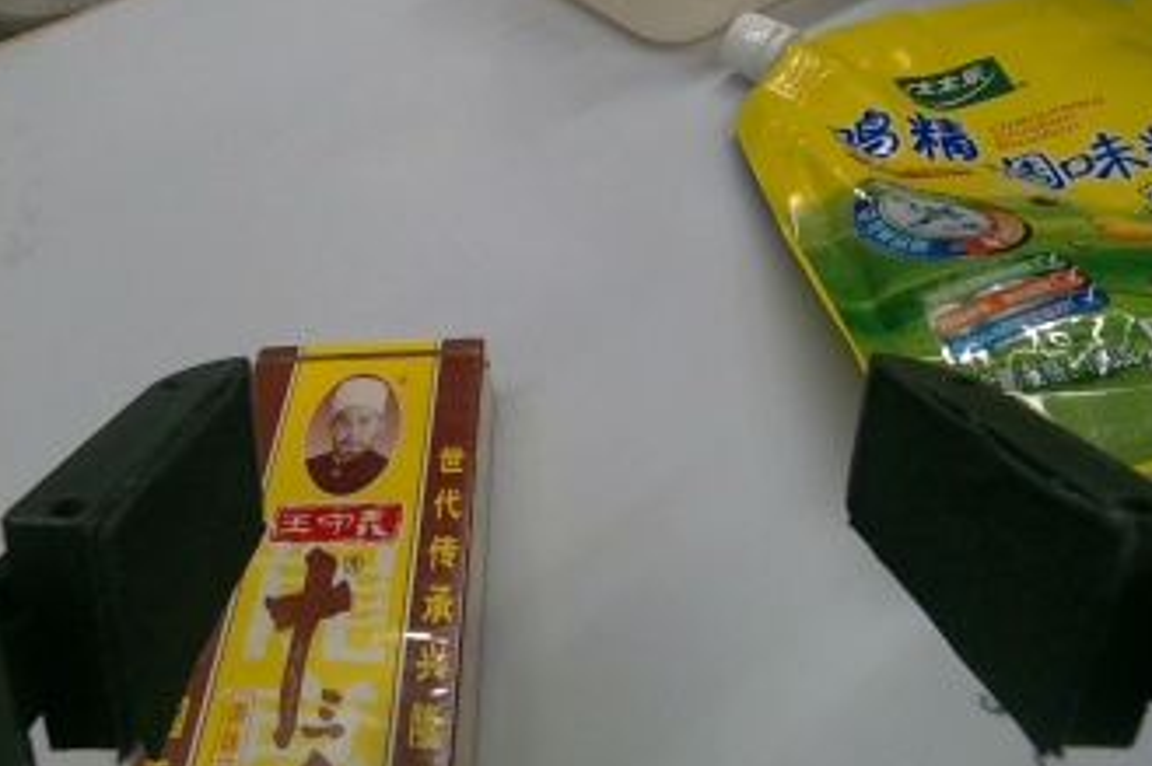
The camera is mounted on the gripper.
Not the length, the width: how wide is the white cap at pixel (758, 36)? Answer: ~20 millimeters
